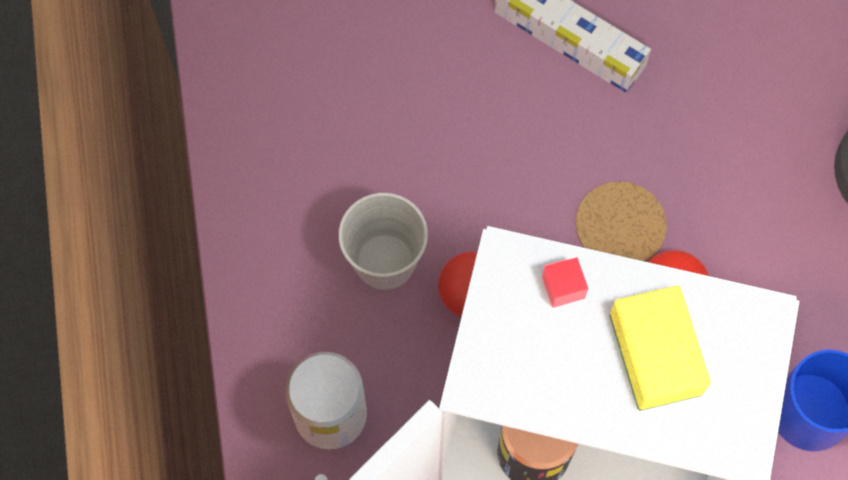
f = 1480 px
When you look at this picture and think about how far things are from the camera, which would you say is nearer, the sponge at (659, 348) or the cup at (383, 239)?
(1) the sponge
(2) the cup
1
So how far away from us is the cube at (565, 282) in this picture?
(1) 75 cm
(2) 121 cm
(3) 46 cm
2
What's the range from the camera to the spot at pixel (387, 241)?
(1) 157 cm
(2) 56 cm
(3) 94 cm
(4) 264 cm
1
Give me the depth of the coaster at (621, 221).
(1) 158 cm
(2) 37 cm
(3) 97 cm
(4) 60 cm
1
